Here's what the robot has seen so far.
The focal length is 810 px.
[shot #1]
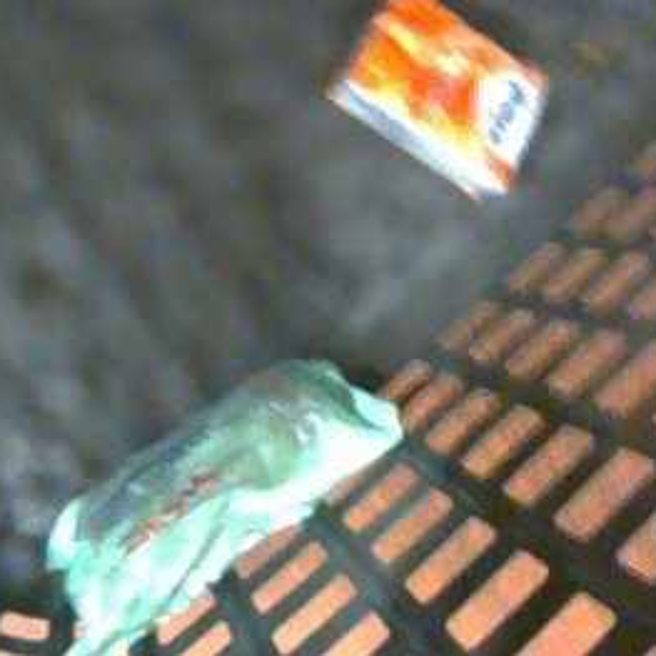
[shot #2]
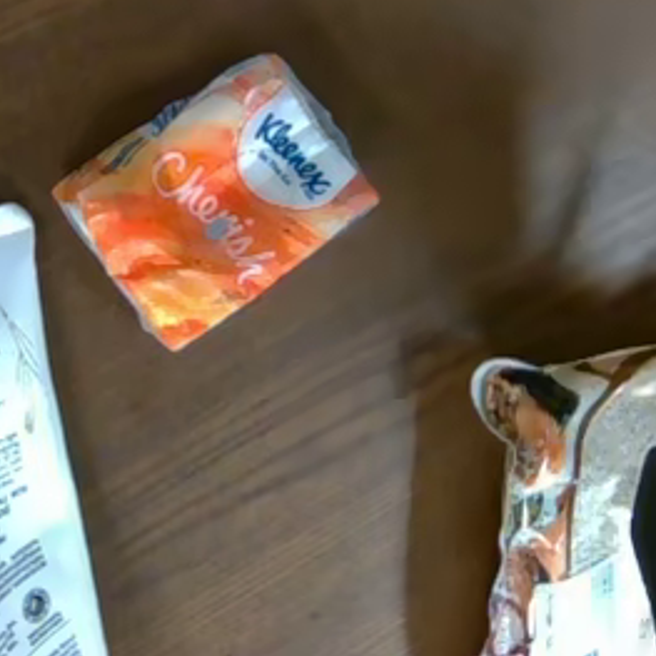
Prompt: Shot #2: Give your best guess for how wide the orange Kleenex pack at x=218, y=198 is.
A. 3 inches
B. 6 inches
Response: A

